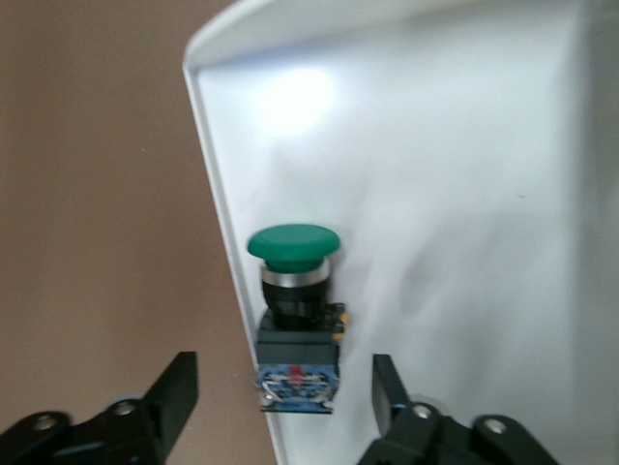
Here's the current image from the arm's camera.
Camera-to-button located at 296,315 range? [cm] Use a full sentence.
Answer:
In this image, the depth of the button located at 296,315 is roughly 21.2 cm.
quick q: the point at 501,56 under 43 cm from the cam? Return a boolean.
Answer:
true
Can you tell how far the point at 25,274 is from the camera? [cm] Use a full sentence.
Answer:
The image puts the point at 25,274 at a depth of 27.4 cm.
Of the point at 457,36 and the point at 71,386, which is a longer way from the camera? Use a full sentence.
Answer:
Comparing the point at 457,36 with the point at 71,386, the object at greater depth is the point at 71,386.
